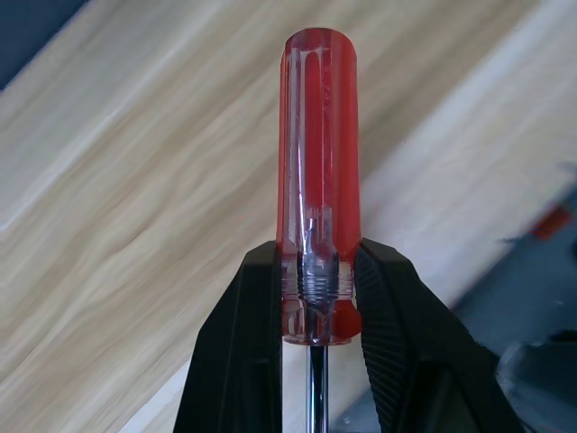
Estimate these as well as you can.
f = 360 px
Q1. Planning a pinch grasp on the handle: how wide is it?
A1. 23 mm

Q2. What is the maximum extent of the handle?
A2. 90 mm

